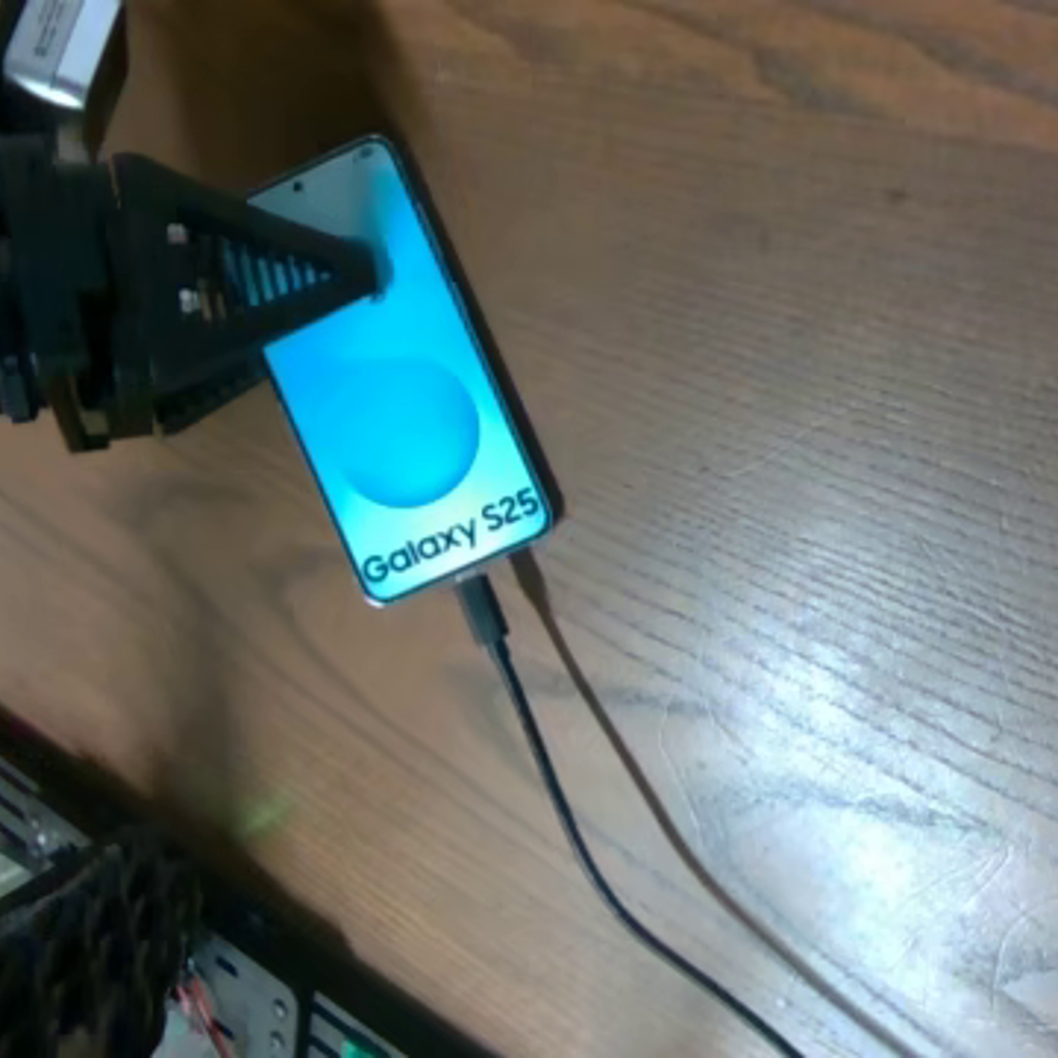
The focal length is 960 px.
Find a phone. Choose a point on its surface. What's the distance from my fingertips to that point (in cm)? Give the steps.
Where the fingertips would meet: pixel (612, 875), depth ≈ 9.5 cm
Phone: pixel (398, 401), depth ≈ 31.8 cm
Ahead = object depth - fingertip depth = 31.8 - 9.5 = 22.3 cm
Right of the fingertips ≈ -7.2 cm
Down from the fingertips ≈ -7.6 cm
Distance = √(ahead² + right² + down²) = √(22.3² + (-7.2)² + (-7.6)²) = 24.6 cm
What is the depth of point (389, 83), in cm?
31.6
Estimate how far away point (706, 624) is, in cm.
30.3
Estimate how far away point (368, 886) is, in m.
0.41
